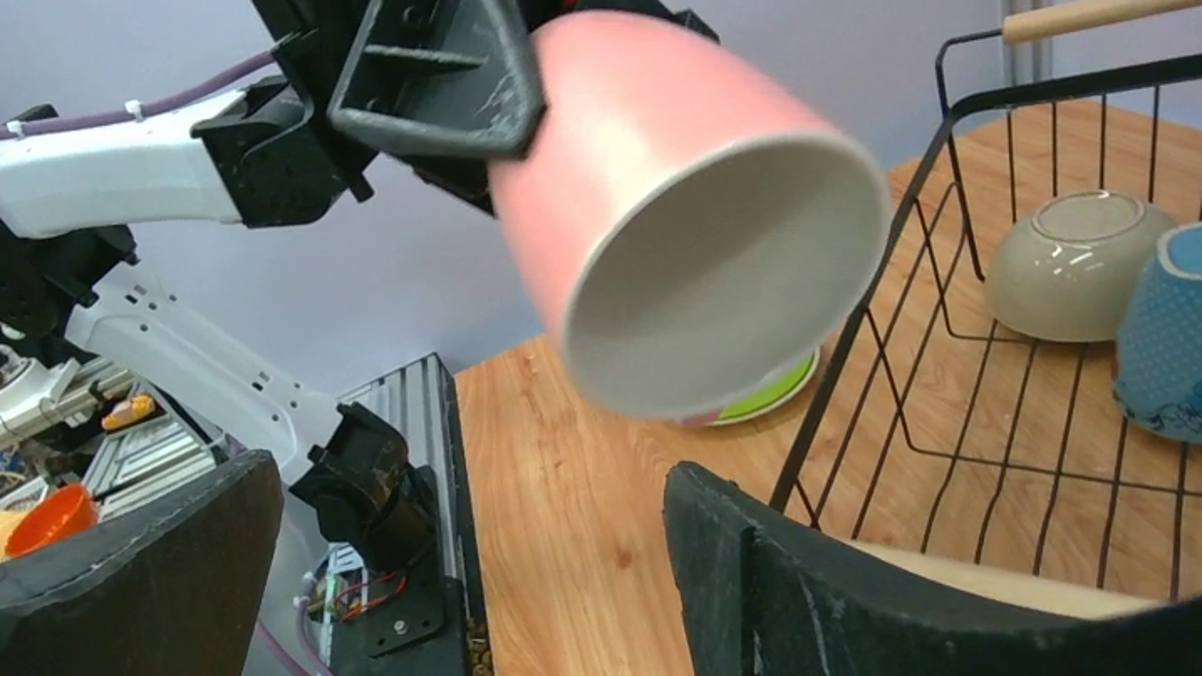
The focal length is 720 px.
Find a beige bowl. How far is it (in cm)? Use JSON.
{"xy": [1077, 252], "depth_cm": 46.1}
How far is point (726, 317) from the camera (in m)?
0.179
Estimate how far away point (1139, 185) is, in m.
0.590
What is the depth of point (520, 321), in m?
0.882
